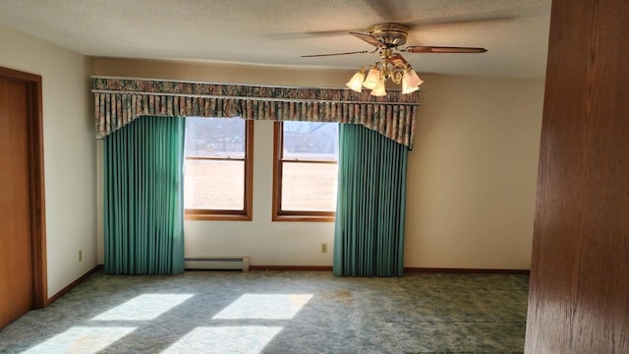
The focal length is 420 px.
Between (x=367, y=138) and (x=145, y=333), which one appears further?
(x=367, y=138)

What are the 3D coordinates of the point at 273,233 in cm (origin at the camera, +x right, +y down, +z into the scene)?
(-47, 65, 480)

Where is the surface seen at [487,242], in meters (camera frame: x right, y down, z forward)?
(2.06, 0.78, 4.94)

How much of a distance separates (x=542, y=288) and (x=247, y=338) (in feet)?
9.06

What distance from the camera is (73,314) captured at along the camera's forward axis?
3.54m

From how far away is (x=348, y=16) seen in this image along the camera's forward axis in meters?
2.49

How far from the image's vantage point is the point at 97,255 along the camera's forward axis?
4.61m

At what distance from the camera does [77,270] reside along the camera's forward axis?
4.19 meters

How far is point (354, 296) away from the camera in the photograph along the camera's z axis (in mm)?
4148

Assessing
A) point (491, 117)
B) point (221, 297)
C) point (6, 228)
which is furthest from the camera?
point (491, 117)

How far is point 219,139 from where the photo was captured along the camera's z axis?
475 cm

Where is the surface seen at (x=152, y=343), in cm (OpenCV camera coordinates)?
(-120, 124, 310)

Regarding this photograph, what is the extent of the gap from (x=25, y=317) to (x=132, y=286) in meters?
0.94

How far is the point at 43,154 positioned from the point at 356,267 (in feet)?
10.7

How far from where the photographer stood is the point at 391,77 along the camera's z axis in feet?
9.25

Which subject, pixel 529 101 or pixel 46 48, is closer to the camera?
pixel 46 48

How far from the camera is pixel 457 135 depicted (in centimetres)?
477

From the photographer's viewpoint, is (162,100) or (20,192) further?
(162,100)

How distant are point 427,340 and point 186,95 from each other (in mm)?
3255

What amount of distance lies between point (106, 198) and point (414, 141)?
11.2 ft

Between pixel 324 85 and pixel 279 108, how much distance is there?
58 cm

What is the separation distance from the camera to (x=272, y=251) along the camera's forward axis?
4.82 meters

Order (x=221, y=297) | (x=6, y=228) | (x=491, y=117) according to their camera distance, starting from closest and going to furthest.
(x=6, y=228), (x=221, y=297), (x=491, y=117)
